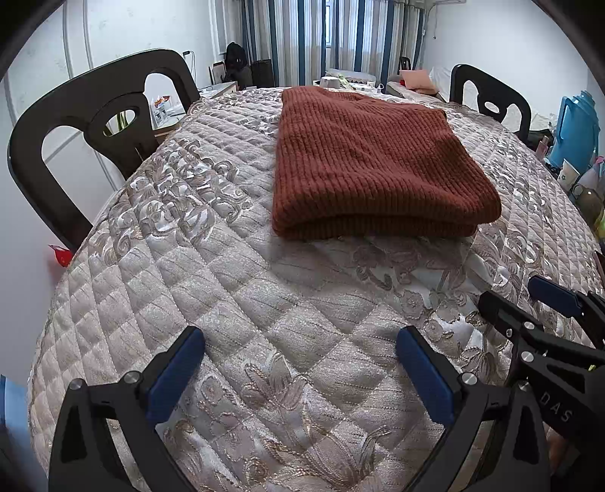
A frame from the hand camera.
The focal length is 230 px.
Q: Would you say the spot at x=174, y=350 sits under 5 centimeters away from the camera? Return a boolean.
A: False
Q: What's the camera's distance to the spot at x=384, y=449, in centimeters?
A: 7.2
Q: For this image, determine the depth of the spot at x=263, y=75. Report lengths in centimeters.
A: 271.0
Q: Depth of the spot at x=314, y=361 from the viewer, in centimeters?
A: 10.1
